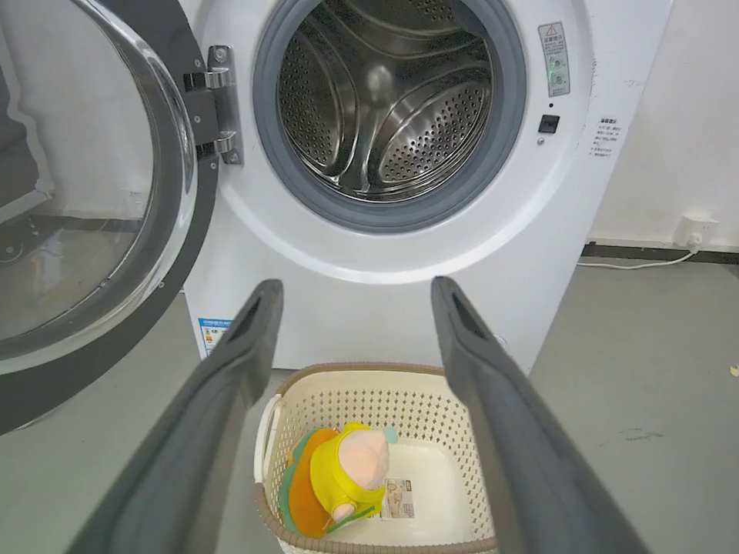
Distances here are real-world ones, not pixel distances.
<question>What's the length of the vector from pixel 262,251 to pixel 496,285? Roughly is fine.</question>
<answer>roughly 36 cm</answer>
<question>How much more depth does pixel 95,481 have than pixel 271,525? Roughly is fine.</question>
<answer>roughly 18 cm</answer>
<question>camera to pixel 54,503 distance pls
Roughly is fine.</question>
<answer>roughly 50 cm</answer>
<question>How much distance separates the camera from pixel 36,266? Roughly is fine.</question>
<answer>roughly 32 cm</answer>
